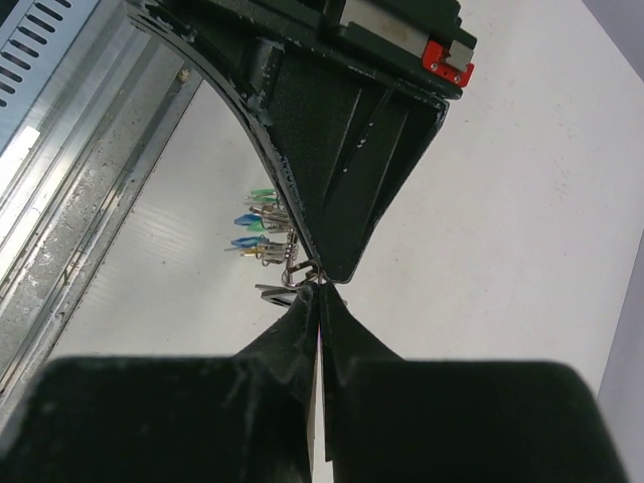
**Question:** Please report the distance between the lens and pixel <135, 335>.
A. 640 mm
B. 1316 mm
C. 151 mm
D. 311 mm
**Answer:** D

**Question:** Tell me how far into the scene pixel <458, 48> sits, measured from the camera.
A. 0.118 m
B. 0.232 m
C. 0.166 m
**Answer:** A

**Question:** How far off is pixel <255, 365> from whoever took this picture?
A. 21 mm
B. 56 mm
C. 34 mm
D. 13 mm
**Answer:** C

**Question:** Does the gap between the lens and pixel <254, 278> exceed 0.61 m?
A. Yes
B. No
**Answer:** B

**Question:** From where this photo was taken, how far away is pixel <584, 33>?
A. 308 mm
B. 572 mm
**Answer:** B

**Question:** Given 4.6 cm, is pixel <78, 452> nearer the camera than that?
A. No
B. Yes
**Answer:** B

